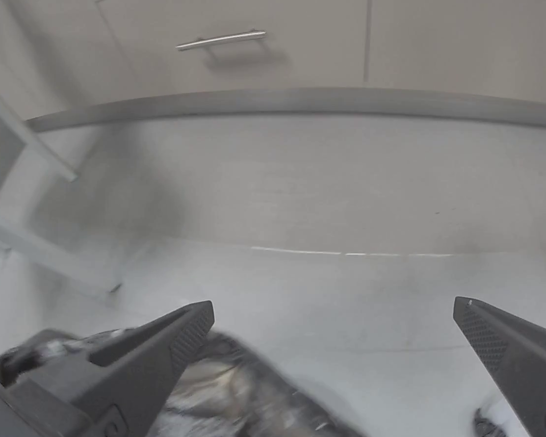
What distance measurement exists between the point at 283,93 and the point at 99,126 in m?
0.612

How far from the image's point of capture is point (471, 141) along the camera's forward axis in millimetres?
402

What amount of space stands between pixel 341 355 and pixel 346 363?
0.040 feet

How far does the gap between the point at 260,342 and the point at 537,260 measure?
46.4 centimetres

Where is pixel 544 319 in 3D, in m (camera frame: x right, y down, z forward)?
(0.399, 0.182, 0.244)

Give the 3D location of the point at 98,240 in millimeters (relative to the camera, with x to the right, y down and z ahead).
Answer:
(-374, 57, 511)

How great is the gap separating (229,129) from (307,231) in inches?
12.14

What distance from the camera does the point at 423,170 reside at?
40.6 centimetres

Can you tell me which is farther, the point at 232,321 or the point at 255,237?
the point at 255,237

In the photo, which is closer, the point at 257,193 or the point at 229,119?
the point at 257,193

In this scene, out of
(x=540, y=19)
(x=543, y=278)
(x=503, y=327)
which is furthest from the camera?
(x=543, y=278)

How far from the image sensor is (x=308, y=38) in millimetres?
319

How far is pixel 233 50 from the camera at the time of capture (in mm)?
367

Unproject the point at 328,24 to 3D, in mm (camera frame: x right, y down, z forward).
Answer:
(68, -275, 291)

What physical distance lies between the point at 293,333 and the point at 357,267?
13.4 centimetres

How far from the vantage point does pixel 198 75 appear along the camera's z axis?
0.430 metres

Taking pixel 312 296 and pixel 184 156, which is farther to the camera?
pixel 184 156

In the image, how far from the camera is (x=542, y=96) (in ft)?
0.855

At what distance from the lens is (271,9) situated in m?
0.290

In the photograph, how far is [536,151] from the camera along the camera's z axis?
349 millimetres

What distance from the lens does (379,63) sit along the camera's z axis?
325 millimetres

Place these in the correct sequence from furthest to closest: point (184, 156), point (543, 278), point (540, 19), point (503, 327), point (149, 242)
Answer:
point (184, 156) > point (149, 242) > point (543, 278) > point (540, 19) > point (503, 327)

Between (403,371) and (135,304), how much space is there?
1.424 ft
